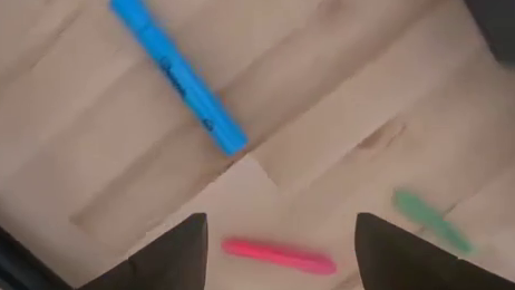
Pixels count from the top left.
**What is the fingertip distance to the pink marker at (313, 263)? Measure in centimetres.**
About 17.7 cm.

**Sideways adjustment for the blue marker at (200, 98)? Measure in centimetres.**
Left 4.2 cm.

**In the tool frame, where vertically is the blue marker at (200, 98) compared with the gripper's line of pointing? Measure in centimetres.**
Up 1.7 cm.

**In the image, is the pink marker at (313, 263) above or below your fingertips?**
Below.

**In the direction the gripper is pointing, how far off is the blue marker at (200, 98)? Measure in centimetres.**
About 12.8 cm.

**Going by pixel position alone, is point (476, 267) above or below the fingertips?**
Below.

